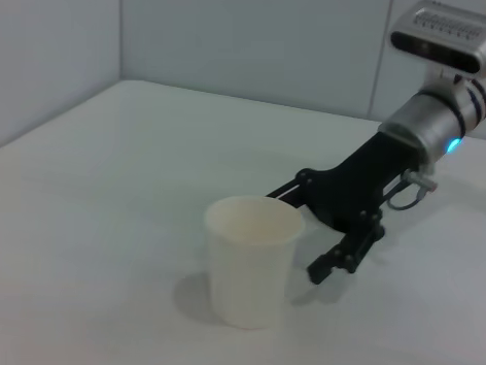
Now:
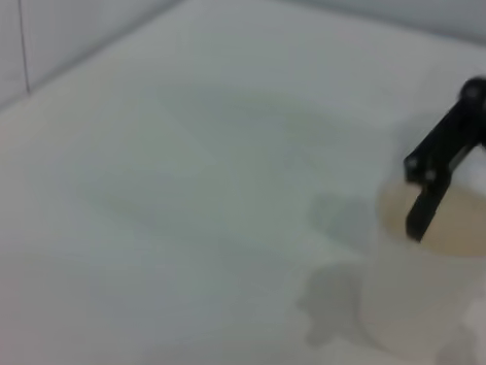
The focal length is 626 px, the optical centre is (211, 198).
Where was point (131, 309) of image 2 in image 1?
[46, 316]
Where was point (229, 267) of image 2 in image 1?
[127, 283]
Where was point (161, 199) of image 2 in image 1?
[74, 239]
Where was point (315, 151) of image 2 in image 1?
[203, 199]
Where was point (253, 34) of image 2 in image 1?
[159, 116]
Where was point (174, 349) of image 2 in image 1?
[79, 340]
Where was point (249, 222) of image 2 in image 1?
[146, 252]
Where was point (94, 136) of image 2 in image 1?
[19, 197]
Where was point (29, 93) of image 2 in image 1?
out of view
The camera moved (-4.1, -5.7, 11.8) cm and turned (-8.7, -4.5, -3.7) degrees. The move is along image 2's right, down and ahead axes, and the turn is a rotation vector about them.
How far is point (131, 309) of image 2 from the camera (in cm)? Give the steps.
Same point in image 1: (46, 316)
Lens distortion: small
With the camera's turn undone = (46, 316) rotated by (8.7, 4.5, 3.7) degrees = (96, 209)
Shift in y = 209 - 309 = -100 px
Pixels from centre = 209 - 198 = 11 px
Depth = (focal length * move down - pixels from centre * move ahead) / shift = (626 * (-5.7) - 11 * 11.8) / (-100) = (-3568.2 - 129.8) / (-100) = -3698 / (-100) = 37.0 cm
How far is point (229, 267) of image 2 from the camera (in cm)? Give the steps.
Same point in image 1: (127, 283)
Lens distortion: small
With the camera's turn undone = (127, 283) rotated by (8.7, 4.5, 3.7) degrees = (175, 183)
Shift in y = 183 - 267 = -84 px
Pixels from centre = 183 - 198 = -15 px
Depth = (focal length * move down - pixels from centre * move ahead) / shift = (626 * (-5.7) - (-15) * 11.8) / (-84) = (-3568.2 - (-177)) / (-84) = -3391.2 / (-84) = 40.4 cm
